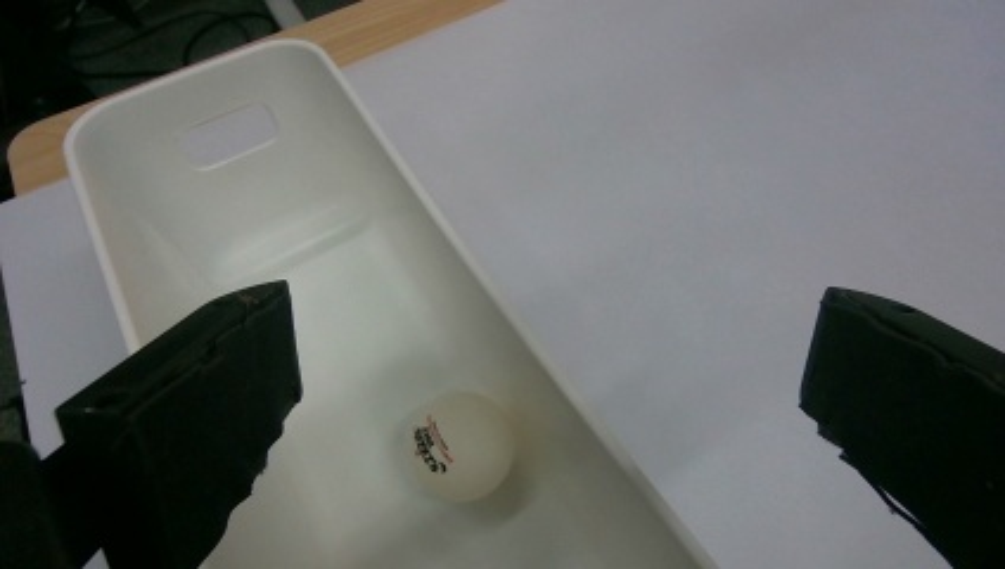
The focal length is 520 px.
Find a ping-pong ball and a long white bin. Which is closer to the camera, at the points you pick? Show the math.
Ping-pong ball: pixel (479, 432), depth: about 20.9 cm
Long white bin: pixel (245, 183), depth: about 24.4 cm
Compare the depths: 20.9 < 24.4
Closer to the camera: ping-pong ball
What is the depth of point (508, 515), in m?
0.203
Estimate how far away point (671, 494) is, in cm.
20.5
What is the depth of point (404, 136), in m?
0.310
